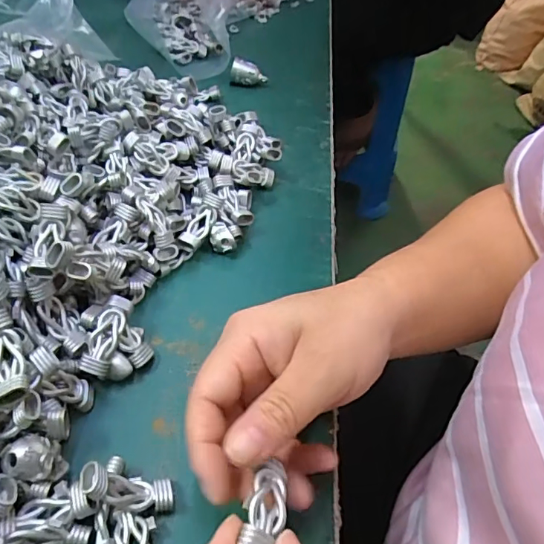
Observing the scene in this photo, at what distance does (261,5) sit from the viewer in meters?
0.59

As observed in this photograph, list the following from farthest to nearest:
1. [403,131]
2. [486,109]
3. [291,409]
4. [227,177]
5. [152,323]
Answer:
[486,109], [403,131], [227,177], [152,323], [291,409]

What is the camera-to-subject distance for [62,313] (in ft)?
0.89

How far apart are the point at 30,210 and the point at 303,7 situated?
0.49 meters

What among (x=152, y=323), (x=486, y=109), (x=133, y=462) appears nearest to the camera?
(x=133, y=462)

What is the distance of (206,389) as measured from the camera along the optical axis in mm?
214

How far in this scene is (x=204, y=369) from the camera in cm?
22.0

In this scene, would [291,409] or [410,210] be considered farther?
[410,210]

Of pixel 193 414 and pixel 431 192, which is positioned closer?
pixel 193 414

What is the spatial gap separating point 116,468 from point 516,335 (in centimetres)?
19.6

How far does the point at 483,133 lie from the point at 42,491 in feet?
6.03

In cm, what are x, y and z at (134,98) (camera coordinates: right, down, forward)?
(-11.4, -14.4, 39.2)

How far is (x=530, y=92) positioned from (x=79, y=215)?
179.6 cm

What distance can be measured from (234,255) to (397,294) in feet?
0.43

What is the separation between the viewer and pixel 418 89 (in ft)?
5.45

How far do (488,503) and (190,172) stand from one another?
0.931 feet

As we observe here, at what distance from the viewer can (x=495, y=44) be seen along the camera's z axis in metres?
1.77

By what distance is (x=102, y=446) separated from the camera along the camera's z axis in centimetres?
25.3

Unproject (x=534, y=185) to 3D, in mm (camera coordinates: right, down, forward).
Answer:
(153, -51, 293)

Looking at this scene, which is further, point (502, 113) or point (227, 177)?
point (502, 113)

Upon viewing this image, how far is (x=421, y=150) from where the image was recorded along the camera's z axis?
1.58 meters

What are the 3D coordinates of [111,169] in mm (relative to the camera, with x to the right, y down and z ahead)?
(-112, -72, 334)

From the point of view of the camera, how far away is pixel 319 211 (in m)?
0.39
